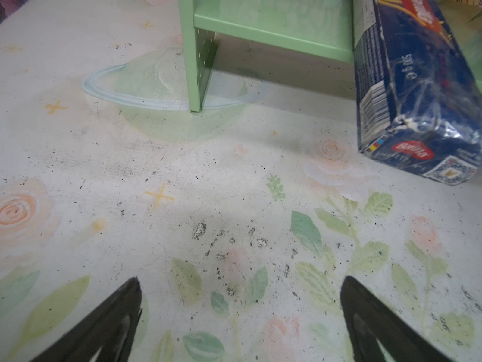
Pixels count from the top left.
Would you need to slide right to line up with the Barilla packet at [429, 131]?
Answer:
yes
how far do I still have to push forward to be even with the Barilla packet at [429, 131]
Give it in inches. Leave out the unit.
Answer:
1.9
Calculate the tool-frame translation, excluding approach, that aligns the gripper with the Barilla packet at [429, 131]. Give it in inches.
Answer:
right 4.1; up 2.3
